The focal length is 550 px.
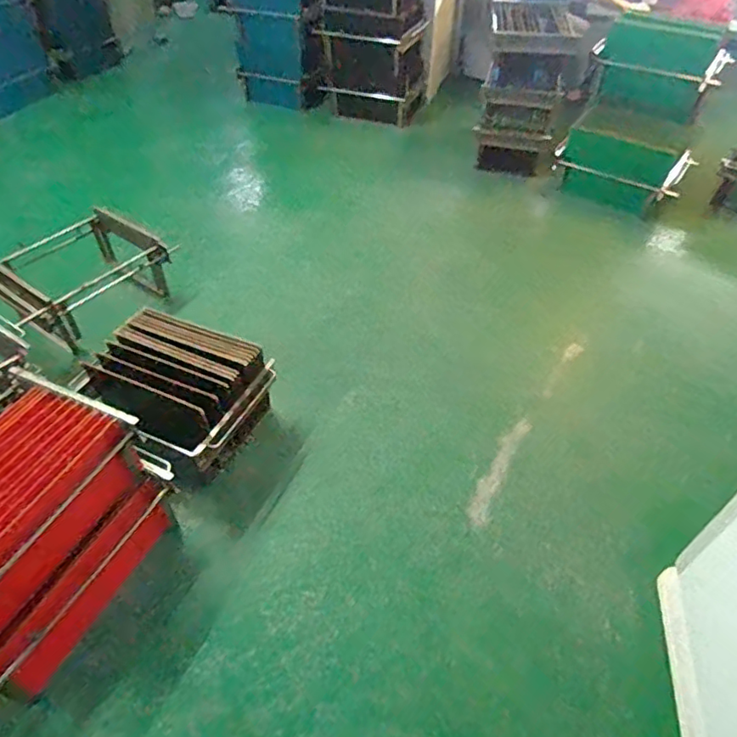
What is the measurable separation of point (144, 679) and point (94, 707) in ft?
0.38

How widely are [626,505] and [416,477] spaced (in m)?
0.73

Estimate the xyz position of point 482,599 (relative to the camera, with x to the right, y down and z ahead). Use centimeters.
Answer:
(30.9, 62.6, 147.7)

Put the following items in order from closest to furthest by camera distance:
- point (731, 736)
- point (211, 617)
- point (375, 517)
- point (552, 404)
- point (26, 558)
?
point (731, 736) < point (26, 558) < point (211, 617) < point (375, 517) < point (552, 404)

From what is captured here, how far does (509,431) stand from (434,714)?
858 mm

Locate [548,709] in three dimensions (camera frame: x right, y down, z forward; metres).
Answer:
(0.441, 0.832, 1.332)

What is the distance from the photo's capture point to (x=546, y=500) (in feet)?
5.69

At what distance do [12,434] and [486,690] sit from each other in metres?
1.31

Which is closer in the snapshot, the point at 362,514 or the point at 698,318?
the point at 362,514

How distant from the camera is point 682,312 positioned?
2.46 meters

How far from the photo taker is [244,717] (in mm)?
1281

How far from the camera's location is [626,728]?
129.1cm

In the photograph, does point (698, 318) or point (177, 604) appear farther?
point (698, 318)

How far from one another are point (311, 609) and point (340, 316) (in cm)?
125.2

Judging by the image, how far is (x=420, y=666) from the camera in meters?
1.39

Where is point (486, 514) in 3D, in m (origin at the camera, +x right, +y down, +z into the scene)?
(0.356, 0.438, 1.642)

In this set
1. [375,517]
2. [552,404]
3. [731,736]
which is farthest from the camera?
[552,404]

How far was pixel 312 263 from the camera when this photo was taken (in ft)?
8.61

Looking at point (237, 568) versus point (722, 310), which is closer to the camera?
point (237, 568)

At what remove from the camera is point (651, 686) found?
134.7cm

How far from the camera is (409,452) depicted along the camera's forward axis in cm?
178.9

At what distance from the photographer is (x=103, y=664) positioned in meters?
1.34

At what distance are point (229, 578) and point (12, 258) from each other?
1.66 meters
